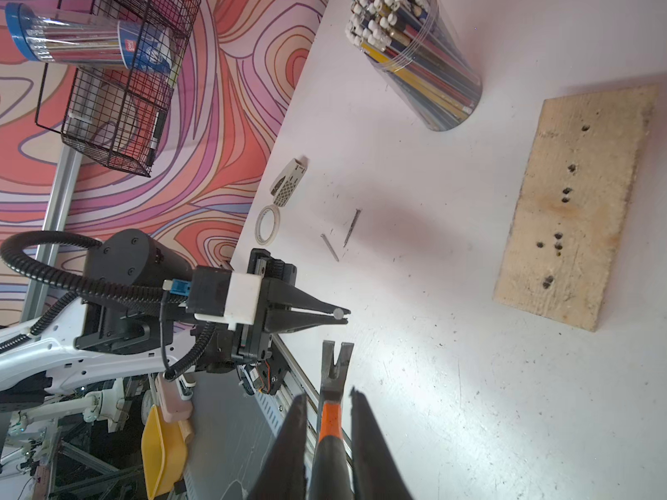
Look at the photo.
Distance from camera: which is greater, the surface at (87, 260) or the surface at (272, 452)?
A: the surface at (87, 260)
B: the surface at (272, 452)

A: the surface at (87, 260)

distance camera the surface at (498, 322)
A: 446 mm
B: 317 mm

B: 317 mm

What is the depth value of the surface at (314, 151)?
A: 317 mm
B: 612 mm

B: 612 mm

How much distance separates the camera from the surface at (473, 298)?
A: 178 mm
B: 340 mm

B: 340 mm

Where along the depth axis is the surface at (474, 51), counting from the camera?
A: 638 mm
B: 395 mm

B: 395 mm

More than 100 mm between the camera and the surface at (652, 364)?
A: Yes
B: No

A: Yes

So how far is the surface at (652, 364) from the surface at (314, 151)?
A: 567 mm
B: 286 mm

A: 567 mm

